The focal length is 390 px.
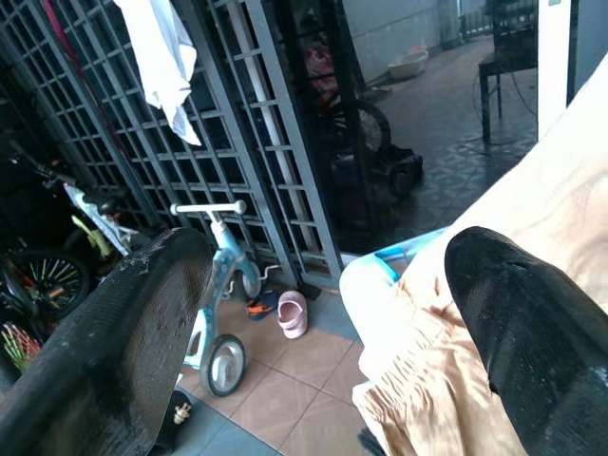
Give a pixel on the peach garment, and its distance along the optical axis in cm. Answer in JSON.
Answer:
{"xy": [447, 399], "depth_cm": 23.0}

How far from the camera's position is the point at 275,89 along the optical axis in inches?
40.20

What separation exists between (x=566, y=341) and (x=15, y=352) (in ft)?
4.517

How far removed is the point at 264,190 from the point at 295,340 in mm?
480

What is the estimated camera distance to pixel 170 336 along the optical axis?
0.248 feet

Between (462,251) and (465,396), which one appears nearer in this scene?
(462,251)

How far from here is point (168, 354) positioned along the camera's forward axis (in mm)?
75

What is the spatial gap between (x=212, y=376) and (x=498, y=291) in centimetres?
108.2

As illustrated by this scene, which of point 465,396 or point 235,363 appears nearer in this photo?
point 465,396

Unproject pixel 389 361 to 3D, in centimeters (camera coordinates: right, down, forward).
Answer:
(6.2, 10.3, 29.5)

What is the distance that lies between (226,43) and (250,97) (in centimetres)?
15.5

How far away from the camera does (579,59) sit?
66.6 centimetres

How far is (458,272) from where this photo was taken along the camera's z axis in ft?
0.316

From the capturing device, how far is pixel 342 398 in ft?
3.250

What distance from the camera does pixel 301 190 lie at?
119.0cm

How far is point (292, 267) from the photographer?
4.392 feet

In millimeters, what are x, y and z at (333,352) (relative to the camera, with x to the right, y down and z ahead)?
(75, 363, 1117)
